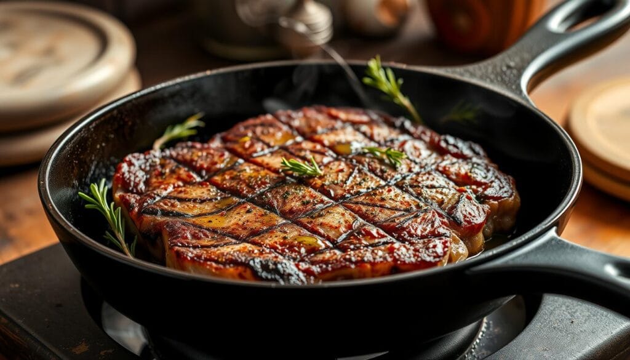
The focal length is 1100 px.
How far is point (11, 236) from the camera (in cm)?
71.9
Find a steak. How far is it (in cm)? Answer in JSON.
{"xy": [315, 213], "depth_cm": 53.7}
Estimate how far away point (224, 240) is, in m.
0.517
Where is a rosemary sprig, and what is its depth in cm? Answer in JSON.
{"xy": [109, 216], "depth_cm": 55.0}
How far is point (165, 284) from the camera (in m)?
0.460
